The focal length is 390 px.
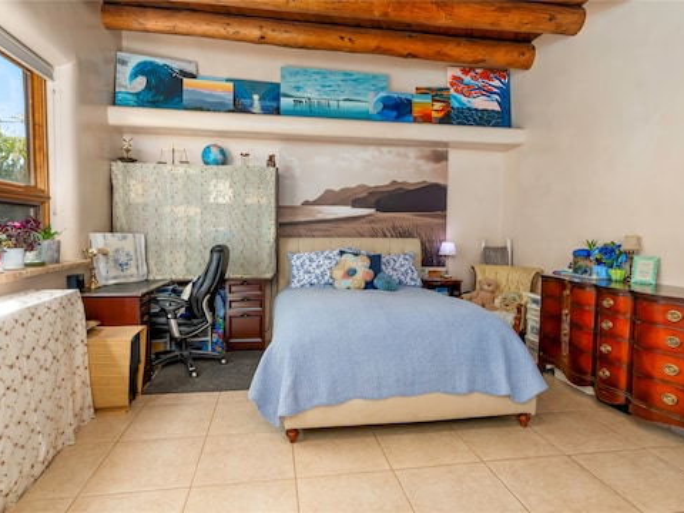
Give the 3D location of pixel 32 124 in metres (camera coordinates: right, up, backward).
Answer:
(-2.44, 1.04, -3.02)

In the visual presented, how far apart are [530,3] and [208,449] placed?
4.61m

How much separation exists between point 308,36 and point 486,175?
281 centimetres

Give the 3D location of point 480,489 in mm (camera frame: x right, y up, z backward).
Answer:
(704, -1183, -1974)

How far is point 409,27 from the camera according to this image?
435 centimetres

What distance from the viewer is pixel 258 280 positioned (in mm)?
4306

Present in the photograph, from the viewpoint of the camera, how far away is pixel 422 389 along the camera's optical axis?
243cm

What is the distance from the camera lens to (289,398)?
2266 millimetres

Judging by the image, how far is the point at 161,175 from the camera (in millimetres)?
4115

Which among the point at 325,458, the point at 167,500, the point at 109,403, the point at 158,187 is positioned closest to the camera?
the point at 167,500

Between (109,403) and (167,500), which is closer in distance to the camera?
(167,500)

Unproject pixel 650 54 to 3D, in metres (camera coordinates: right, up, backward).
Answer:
(2.45, 1.60, -3.11)

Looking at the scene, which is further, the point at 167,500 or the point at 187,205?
the point at 187,205

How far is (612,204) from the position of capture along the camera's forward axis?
137 inches

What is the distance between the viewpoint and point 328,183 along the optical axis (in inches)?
187

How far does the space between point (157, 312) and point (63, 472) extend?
1621mm

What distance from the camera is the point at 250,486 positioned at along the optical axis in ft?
6.44

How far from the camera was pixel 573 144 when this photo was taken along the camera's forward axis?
395 cm

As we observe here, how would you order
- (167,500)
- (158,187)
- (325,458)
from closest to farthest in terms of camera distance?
(167,500) < (325,458) < (158,187)

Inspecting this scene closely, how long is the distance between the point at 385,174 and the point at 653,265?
9.38 feet

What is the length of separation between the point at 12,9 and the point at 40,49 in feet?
1.76

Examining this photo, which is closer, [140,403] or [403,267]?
[140,403]

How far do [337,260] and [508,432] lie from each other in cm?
218
